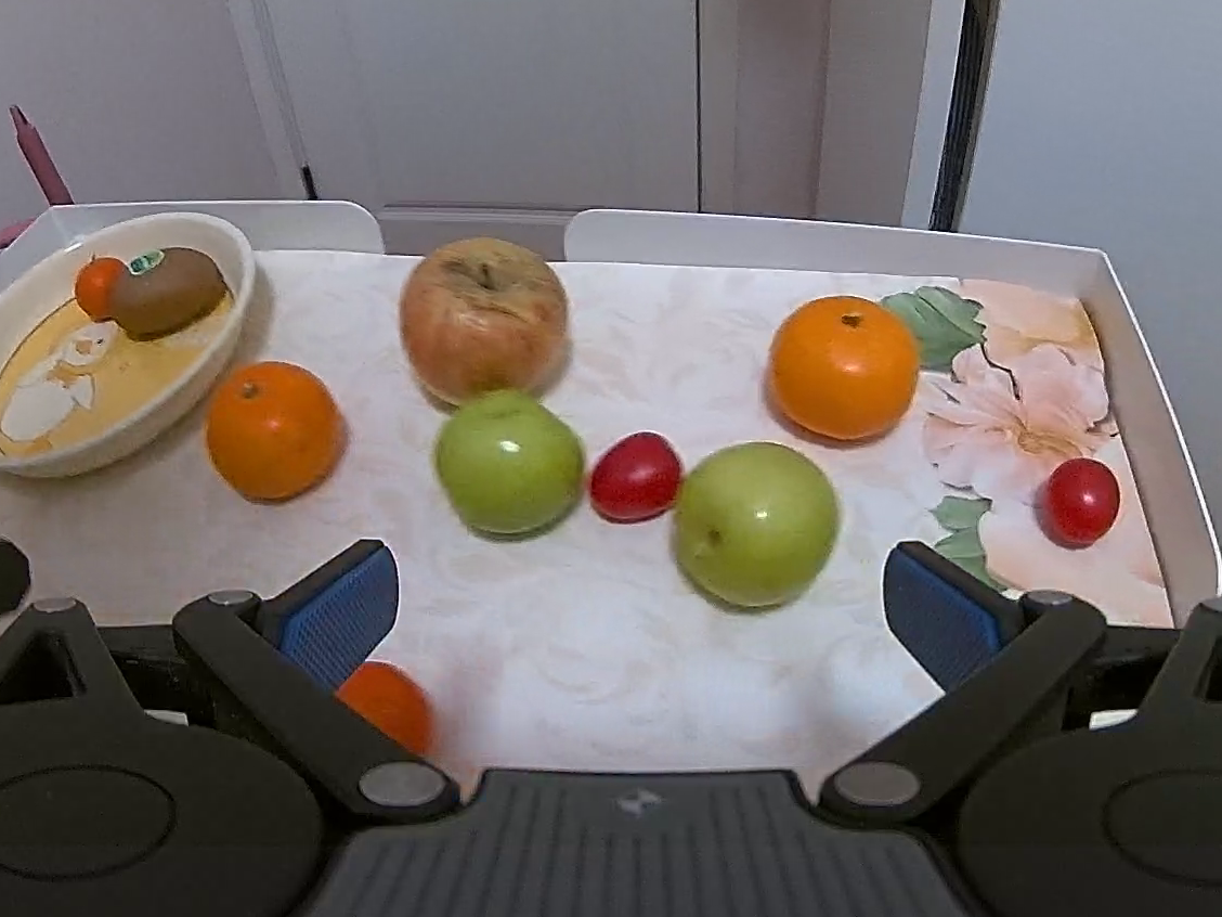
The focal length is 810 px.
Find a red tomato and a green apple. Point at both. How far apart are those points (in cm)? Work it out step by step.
Red tomato: at (634, 476), depth ≈ 29.1 cm
Green apple: at (509, 463), depth ≈ 27.3 cm
Gap in the image plane ≈ 4.3 cm
Depth gap = 29.1 − 27.3 = 1.8 cm
Distance = √(gap in the image plane² + depth gap²) = √(4.3² + 1.8²) = 4.7 cm
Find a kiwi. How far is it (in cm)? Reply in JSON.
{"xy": [171, 292], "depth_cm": 37.2}
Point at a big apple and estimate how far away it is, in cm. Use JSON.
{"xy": [482, 319], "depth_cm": 30.7}
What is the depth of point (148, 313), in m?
0.370
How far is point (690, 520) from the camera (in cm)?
26.4
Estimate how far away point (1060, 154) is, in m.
0.403
